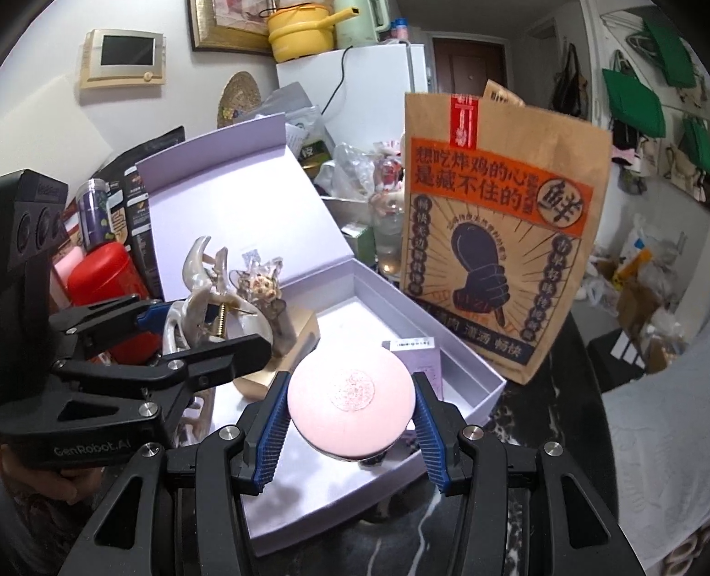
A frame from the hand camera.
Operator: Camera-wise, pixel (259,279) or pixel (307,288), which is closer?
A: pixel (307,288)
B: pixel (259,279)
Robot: B
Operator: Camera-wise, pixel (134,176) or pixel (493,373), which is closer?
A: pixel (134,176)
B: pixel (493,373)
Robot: B
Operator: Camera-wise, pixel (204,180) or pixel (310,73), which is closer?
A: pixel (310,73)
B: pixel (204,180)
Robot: B
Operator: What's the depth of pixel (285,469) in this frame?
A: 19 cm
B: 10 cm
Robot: A
